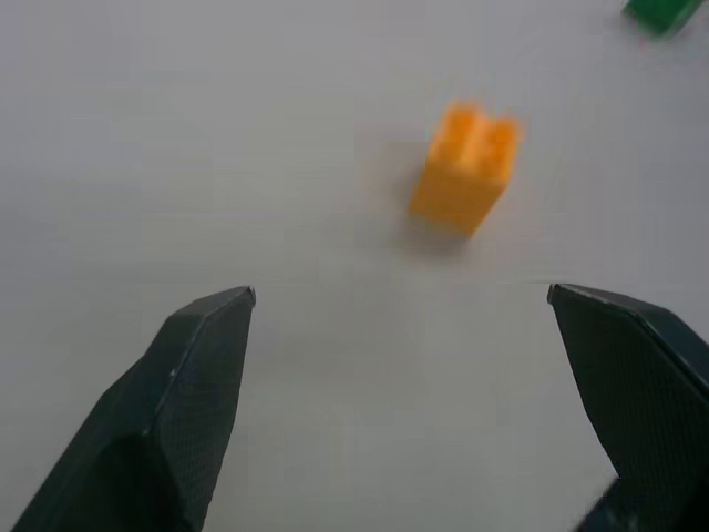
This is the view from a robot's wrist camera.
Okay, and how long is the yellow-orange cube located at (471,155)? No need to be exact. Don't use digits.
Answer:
forty-four millimetres
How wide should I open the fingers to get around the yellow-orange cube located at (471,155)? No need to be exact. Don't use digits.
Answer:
twenty-nine millimetres
